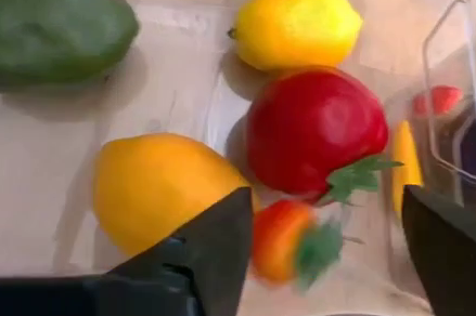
[INFO] the red fruit located at (312, 127) ahead of fingertips along the approach axis (m): 0.05
[INFO] the green avocado located at (36, 25) offset left or right of the jaws (m): 0.11 to the left
[INFO] offset from gripper axis to the red fruit located at (312, 127) (m): 0.00 to the left, 0.01 up
[INFO] vertical aim offset for the green avocado located at (36, 25), gripper frame (m): 0.05 up
